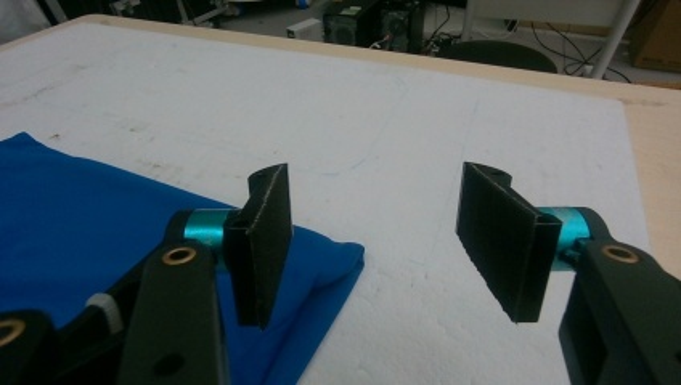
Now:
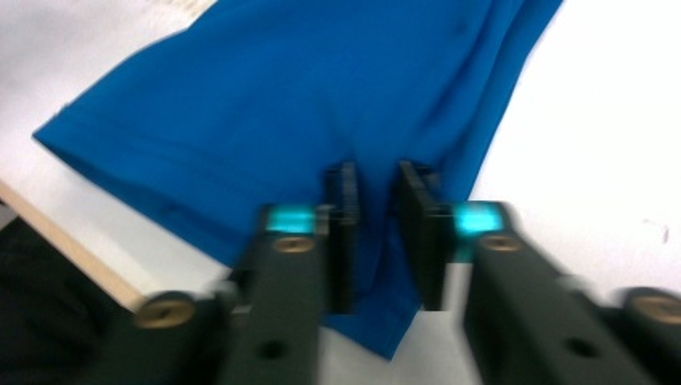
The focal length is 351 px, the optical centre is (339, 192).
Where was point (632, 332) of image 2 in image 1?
on the gripper
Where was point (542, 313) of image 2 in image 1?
on the gripper
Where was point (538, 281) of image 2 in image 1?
on the gripper
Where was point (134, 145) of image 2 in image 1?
out of view
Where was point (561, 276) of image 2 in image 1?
on the gripper
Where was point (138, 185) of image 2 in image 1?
out of view
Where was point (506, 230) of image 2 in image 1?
on the gripper
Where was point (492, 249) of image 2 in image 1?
on the gripper
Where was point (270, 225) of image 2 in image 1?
on the gripper
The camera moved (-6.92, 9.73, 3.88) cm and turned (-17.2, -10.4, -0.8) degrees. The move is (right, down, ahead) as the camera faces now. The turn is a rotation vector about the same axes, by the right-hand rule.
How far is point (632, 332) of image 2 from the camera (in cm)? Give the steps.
In image 1: it moves with the camera, so can't triangulate
Estimated depth ≈ 5.5 cm
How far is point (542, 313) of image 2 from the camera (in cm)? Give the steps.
In image 1: it moves with the camera, so can't triangulate
Estimated depth ≈ 5.3 cm
